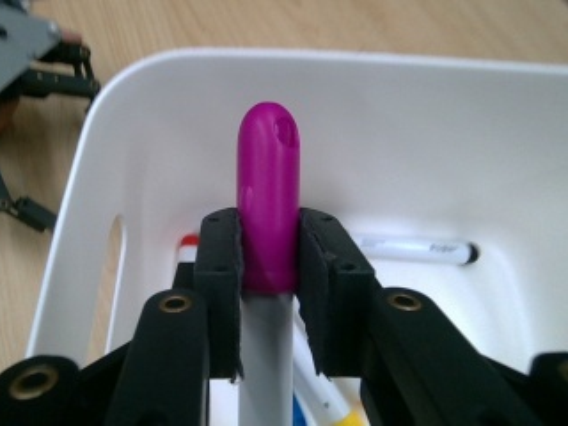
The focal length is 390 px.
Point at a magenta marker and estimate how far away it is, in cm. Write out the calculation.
Location: (268, 132)
Endpoints: (238, 198), (297, 198)
Apparent size = 297 − 238 = 59 px
True size ≈ 1.5 cm
Depth = focal length × true size / apparent size = 390 × 1.5 / 59 = 9.9 cm
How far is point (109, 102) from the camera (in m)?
0.13
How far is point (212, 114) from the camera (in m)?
0.17
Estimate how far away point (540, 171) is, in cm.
19.8
